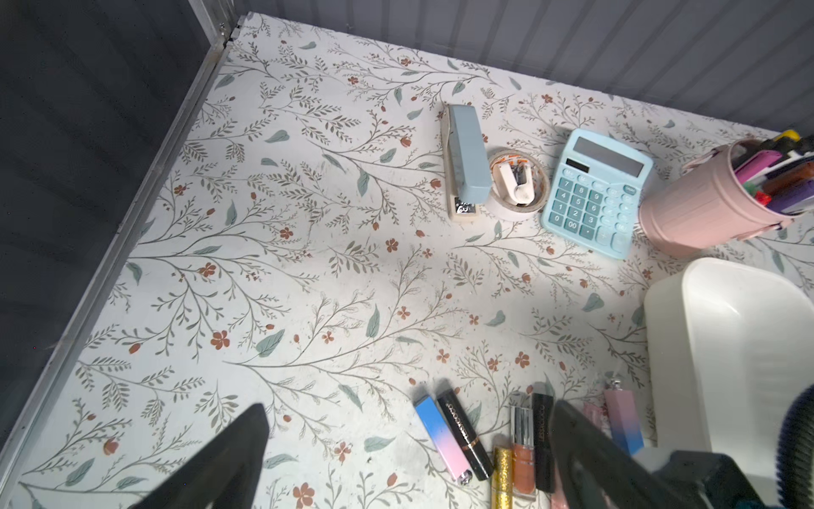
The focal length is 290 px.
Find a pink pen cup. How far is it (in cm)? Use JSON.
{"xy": [705, 211], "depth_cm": 33.0}
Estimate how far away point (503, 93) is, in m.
0.457
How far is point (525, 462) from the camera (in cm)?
27.7
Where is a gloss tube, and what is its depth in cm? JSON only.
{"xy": [433, 421], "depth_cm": 27.7}
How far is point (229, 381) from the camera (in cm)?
28.6
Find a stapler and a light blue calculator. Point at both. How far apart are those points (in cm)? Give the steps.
Stapler: at (467, 172), depth ≈ 32.4 cm
Light blue calculator: at (592, 207), depth ≈ 38.0 cm
Difference across the image ≈ 18.0 cm
Depth difference = 38.0 - 32.4 = 5.6 cm
Distance = sqrt(difference across the image^2 + depth difference^2) = sqrt(18.0^2 + 5.6^2) = 18.9 cm
